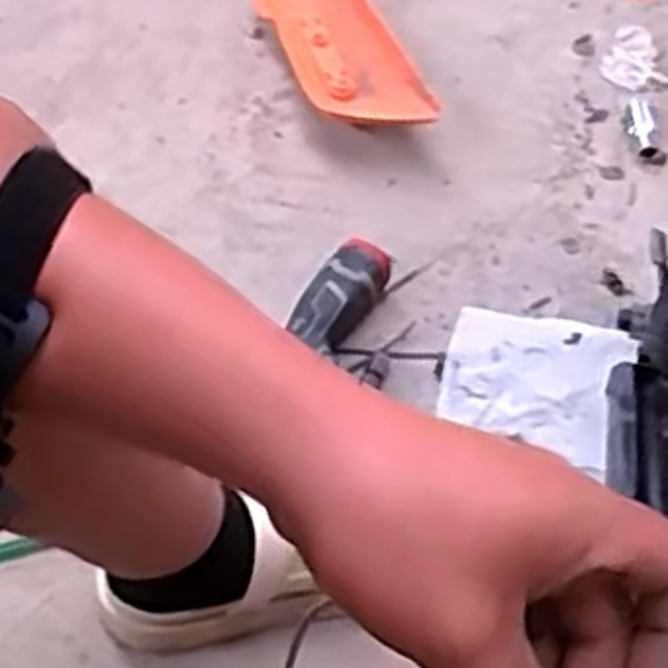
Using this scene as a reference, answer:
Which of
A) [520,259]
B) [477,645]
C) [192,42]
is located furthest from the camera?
[192,42]

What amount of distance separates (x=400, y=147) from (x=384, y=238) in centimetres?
11.8

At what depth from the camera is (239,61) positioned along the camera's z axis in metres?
1.31

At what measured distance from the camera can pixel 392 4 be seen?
4.461ft

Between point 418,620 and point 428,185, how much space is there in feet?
2.94

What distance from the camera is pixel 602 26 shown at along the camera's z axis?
1.33m

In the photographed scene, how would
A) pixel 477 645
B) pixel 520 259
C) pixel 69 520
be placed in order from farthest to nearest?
pixel 520 259 > pixel 69 520 > pixel 477 645

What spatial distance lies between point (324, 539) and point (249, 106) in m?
0.99

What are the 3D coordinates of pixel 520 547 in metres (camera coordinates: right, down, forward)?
(0.052, 0.059, 0.322)

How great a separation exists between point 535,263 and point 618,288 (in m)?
0.08

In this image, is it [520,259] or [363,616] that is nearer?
[363,616]

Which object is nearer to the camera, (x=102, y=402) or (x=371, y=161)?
(x=102, y=402)

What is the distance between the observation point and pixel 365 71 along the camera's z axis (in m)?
1.25

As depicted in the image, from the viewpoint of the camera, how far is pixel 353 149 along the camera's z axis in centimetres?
121.1

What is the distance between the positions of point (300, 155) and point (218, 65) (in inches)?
7.11

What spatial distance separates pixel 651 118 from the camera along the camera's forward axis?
3.964ft

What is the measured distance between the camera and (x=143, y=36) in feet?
4.58

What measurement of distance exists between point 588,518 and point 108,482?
0.37 meters

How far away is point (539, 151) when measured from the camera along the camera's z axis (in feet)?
3.99

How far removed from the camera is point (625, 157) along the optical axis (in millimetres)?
1193

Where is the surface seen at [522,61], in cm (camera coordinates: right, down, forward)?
(21.3, -31.0, 130.2)

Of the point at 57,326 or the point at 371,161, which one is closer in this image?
the point at 57,326

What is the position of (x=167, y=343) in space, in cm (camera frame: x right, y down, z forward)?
(-4.8, 0.3, 33.0)
